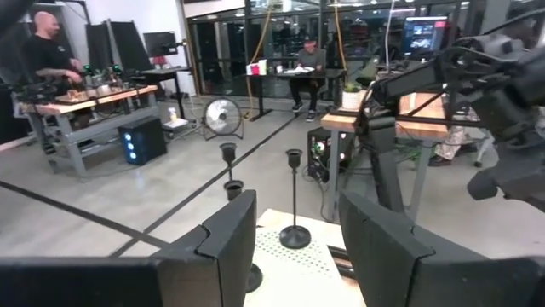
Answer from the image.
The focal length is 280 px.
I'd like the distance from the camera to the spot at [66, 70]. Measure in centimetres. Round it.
302 centimetres
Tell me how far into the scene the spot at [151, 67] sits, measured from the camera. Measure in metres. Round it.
3.87 metres
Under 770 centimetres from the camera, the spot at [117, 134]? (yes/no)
yes
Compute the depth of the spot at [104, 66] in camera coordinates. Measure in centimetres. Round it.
342 centimetres
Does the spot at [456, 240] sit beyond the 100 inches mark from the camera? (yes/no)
no
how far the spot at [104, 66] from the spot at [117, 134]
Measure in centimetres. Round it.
86 centimetres
